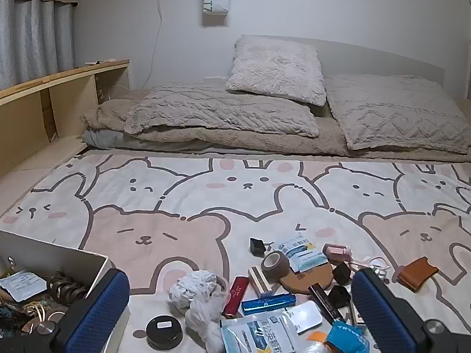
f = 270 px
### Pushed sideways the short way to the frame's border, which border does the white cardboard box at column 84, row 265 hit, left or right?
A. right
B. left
B.

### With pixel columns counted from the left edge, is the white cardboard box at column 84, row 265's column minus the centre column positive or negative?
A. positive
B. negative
B.

